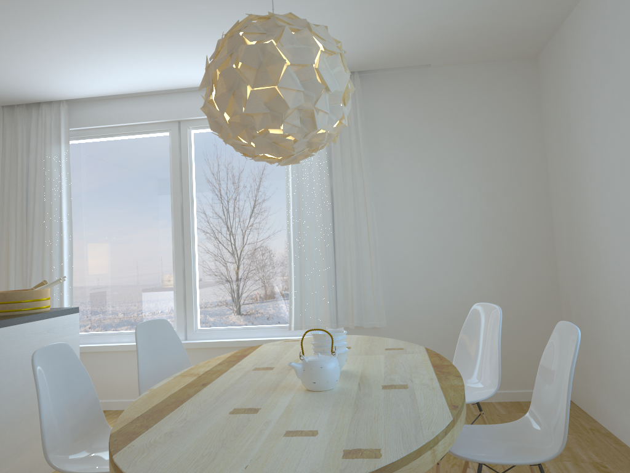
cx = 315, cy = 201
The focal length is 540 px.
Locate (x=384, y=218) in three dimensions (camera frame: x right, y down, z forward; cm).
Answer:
(57, 14, 447)

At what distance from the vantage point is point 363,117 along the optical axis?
4503 millimetres

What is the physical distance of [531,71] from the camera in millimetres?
4424

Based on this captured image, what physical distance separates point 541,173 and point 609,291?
1.30 m

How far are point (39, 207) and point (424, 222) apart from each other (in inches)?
131

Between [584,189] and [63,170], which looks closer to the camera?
[584,189]

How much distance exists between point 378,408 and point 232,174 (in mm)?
3354

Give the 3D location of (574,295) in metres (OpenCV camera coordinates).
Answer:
(1.86, 0.67, 3.90)

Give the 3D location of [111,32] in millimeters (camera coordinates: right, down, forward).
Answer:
(-1309, -1092, 3506)

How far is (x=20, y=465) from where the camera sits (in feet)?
9.83

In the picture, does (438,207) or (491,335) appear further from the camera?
(438,207)

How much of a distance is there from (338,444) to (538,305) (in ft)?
11.0

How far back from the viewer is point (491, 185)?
438 centimetres

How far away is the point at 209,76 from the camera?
2175mm

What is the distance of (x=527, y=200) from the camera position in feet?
14.2

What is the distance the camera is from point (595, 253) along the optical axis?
347 centimetres

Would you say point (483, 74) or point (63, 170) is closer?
point (483, 74)

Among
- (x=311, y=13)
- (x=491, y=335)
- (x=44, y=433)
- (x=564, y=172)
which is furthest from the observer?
(x=564, y=172)

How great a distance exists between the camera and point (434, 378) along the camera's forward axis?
2.01m

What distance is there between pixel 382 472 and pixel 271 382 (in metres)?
0.94

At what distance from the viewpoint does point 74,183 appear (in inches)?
195

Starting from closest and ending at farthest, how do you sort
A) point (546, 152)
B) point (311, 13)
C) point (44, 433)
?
point (44, 433), point (311, 13), point (546, 152)

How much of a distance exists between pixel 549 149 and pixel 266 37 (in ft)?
9.90
